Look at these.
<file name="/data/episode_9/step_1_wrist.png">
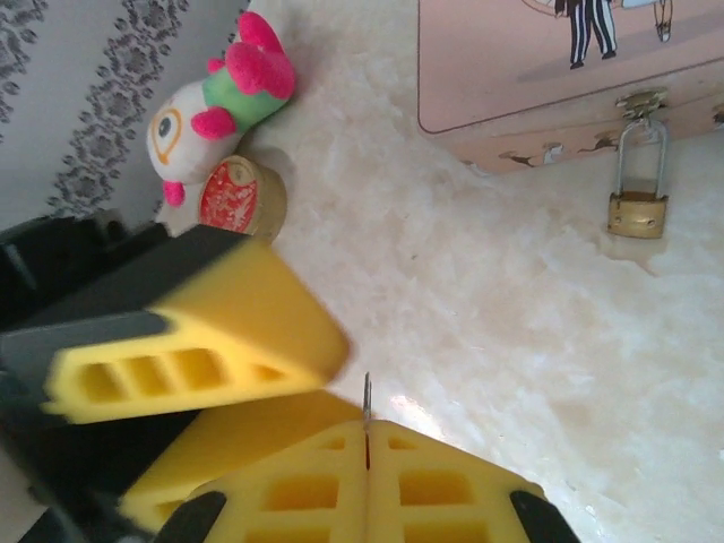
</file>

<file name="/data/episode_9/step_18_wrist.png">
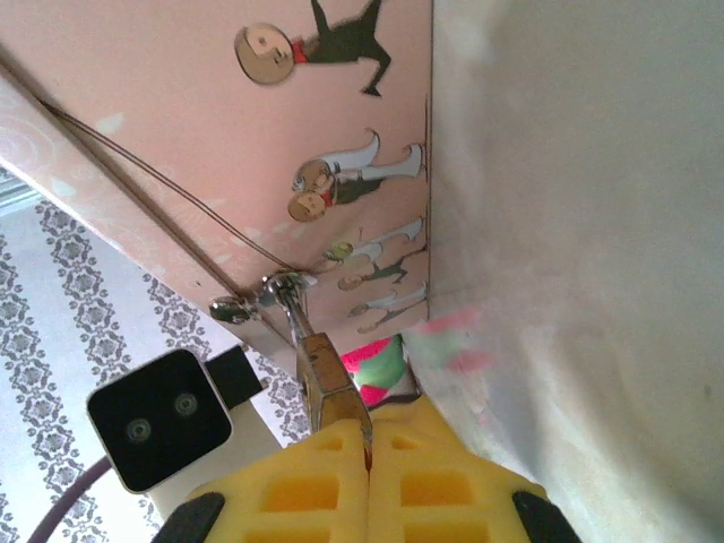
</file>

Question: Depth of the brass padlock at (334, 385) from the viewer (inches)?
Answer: 4.2 in

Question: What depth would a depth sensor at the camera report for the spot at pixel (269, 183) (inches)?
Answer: 4.3 in

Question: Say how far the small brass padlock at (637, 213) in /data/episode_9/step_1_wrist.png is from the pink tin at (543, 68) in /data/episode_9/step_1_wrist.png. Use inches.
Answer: 4.0 in

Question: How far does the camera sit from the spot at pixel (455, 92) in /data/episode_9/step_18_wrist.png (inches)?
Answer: 3.5 in

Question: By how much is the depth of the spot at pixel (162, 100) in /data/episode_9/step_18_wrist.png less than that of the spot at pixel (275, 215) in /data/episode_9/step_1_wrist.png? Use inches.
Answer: 14.7 in

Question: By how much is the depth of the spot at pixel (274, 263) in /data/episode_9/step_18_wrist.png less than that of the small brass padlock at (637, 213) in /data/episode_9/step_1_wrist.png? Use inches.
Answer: 4.9 in

